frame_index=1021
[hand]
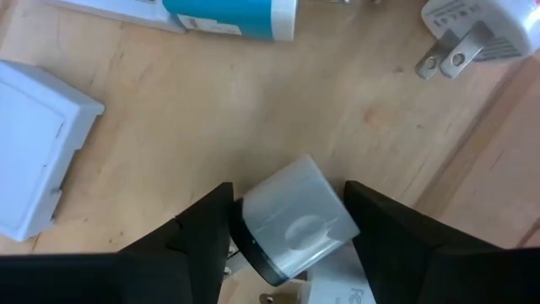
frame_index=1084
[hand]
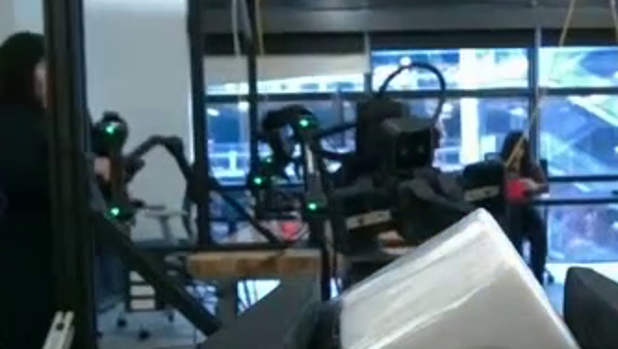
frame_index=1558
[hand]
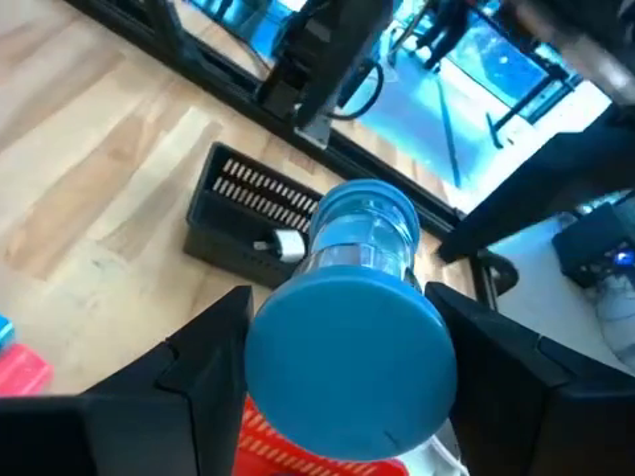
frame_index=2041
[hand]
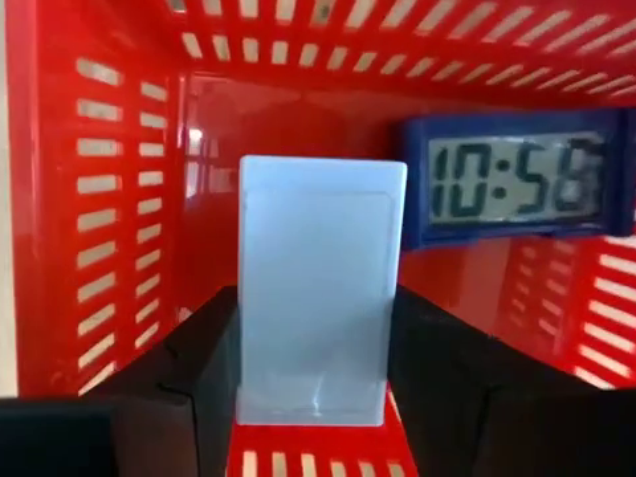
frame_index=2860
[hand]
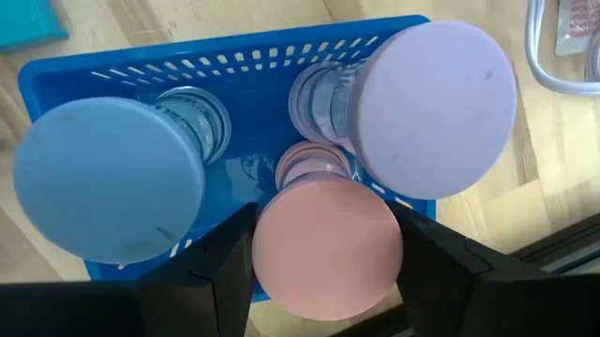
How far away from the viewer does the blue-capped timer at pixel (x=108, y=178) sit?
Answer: 73 mm
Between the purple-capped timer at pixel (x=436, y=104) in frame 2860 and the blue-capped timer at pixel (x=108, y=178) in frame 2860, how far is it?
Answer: 79 mm
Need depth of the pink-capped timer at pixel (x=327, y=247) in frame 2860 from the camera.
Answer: 82 mm
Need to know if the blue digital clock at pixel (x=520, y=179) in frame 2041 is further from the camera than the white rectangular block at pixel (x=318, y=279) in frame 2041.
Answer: yes
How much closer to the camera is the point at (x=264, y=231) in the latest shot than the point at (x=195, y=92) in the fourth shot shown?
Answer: 35 mm
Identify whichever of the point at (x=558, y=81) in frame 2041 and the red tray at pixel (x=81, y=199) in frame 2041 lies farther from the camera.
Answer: the point at (x=558, y=81) in frame 2041
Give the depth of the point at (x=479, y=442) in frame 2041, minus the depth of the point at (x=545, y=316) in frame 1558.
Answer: -2439 mm
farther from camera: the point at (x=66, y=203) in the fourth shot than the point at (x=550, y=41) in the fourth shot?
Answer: no
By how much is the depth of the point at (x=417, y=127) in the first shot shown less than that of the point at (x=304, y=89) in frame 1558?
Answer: 415 mm
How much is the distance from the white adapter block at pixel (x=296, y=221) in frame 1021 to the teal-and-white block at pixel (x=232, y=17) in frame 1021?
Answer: 66 mm
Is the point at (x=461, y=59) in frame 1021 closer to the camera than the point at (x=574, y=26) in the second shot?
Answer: yes
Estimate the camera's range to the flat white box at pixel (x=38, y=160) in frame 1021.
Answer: 110 mm
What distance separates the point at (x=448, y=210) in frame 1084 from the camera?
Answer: 510 mm
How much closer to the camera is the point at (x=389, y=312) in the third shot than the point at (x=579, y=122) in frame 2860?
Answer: 110 mm
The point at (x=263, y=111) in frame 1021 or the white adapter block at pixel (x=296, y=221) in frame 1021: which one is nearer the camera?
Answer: the white adapter block at pixel (x=296, y=221) in frame 1021
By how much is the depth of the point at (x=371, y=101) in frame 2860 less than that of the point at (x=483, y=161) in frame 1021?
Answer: 42 mm
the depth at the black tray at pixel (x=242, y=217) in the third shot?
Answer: 429 mm
